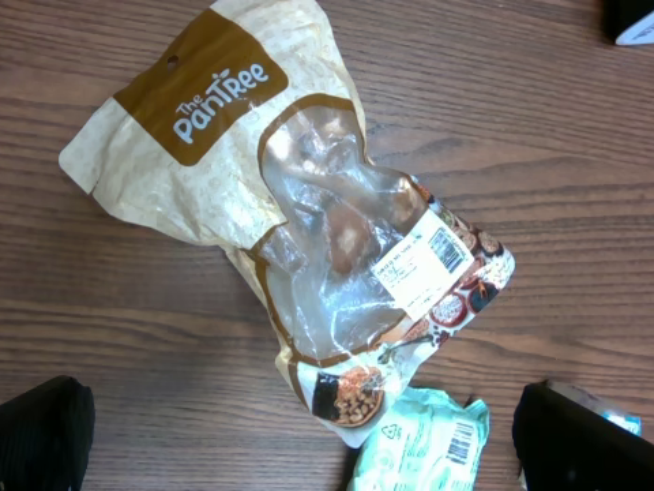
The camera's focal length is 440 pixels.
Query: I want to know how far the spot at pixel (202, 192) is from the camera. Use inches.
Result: 7.8 in
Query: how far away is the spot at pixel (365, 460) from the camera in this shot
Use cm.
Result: 25.7 cm
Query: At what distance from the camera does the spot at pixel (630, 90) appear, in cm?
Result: 30.3 cm
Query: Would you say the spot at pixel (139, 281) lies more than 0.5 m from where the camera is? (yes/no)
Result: no
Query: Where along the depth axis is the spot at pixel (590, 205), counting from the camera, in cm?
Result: 30.3 cm
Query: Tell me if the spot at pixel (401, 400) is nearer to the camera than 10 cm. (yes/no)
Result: no
